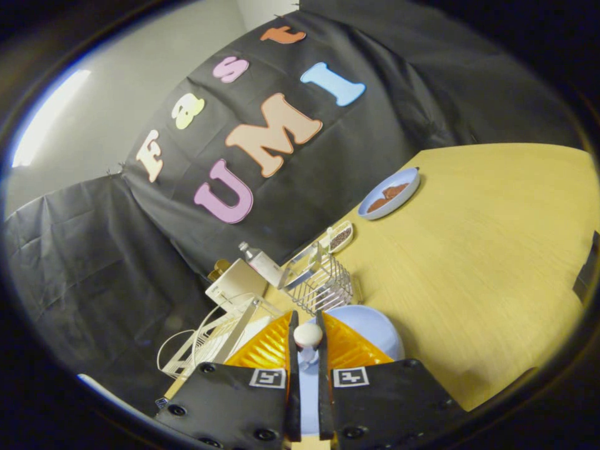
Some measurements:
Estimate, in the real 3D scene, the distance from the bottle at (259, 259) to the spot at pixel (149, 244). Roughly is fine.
about 834 millimetres
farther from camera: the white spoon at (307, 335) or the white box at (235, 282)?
the white box
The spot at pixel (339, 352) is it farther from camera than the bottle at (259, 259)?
no
